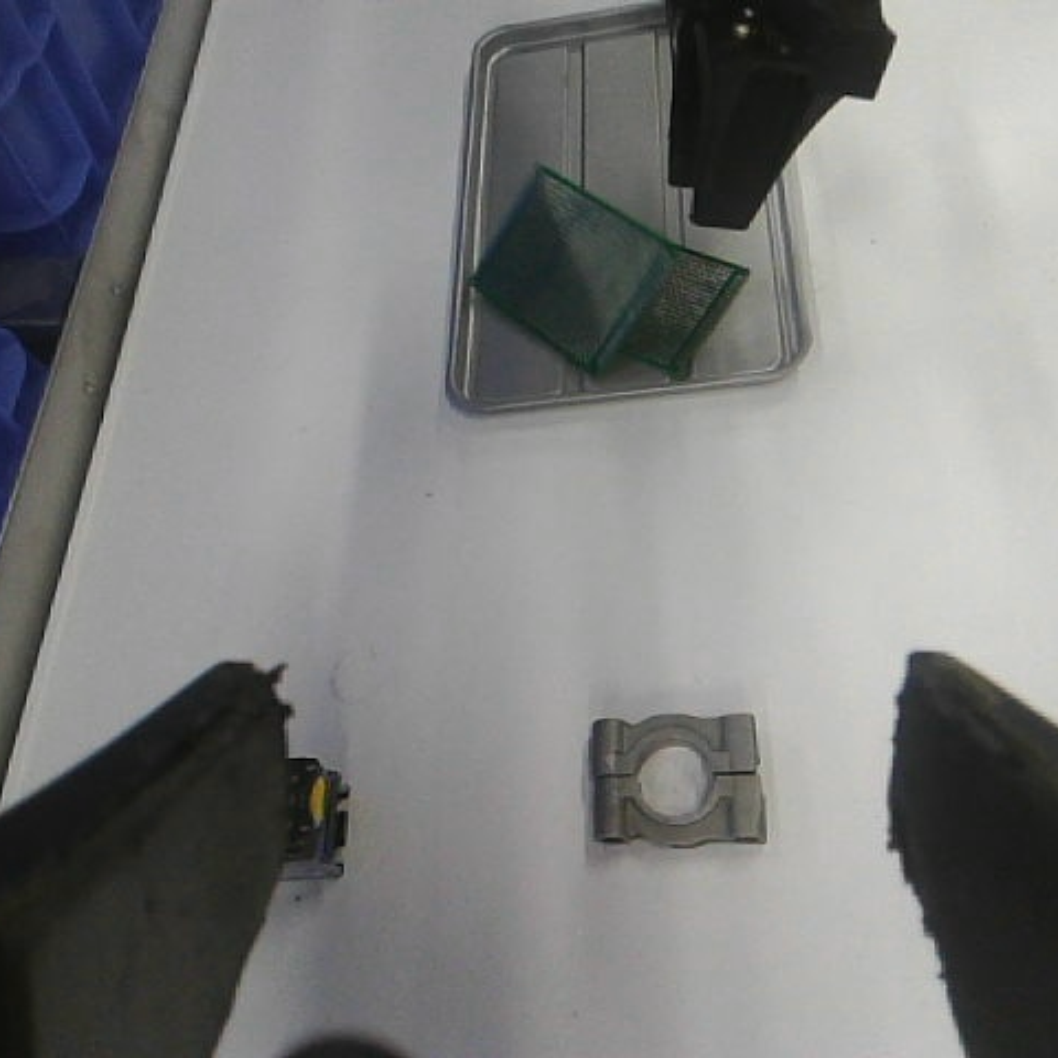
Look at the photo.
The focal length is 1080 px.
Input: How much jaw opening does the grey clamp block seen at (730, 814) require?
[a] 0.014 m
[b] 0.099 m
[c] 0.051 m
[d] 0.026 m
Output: [c] 0.051 m
